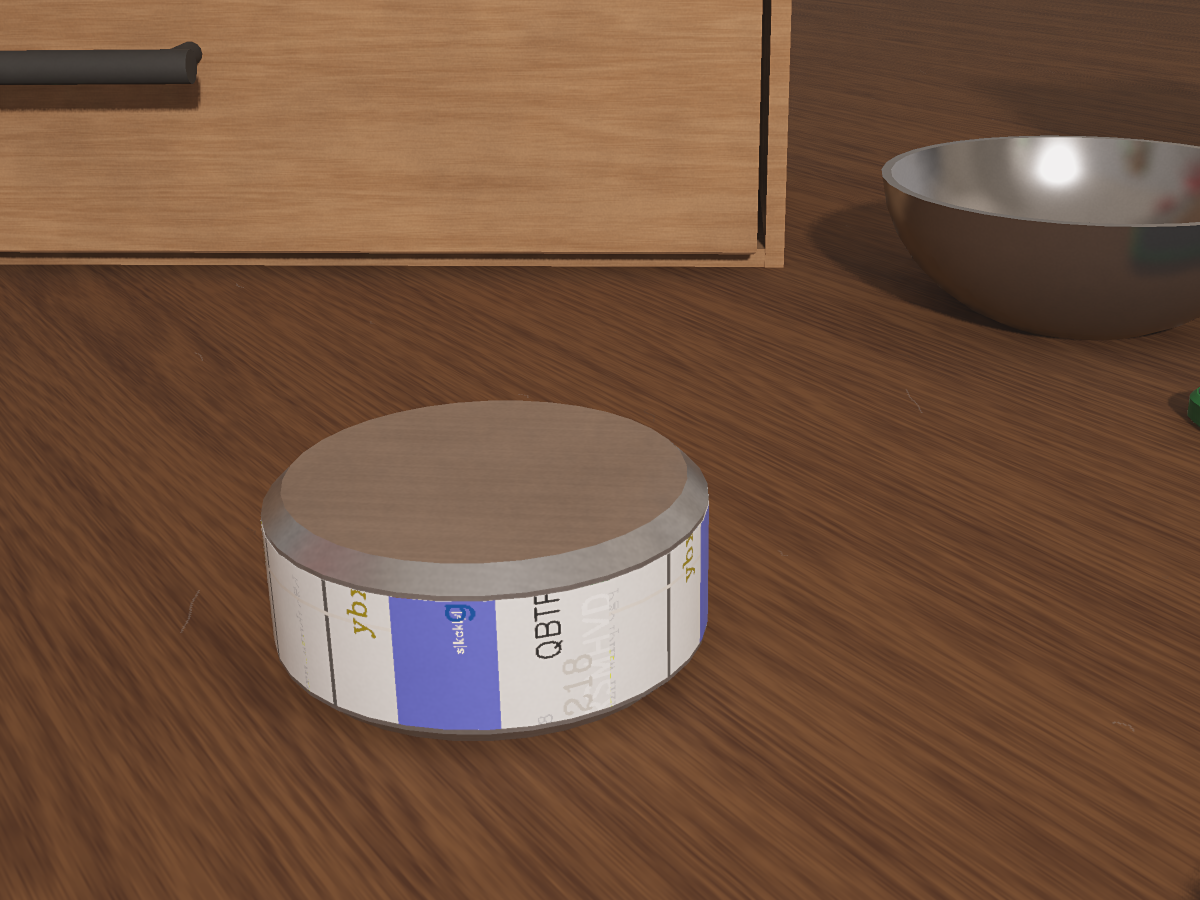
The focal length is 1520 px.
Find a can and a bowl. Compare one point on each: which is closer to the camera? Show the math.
Can: pixel (487, 568), depth ≈ 25.4 cm
Bowl: pixel (1054, 256), depth ≈ 42.4 cm
Compare the depths: 25.4 < 42.4
Closer to the camera: can
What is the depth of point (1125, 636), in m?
0.298
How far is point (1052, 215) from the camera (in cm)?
52.8
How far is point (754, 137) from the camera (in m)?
0.515
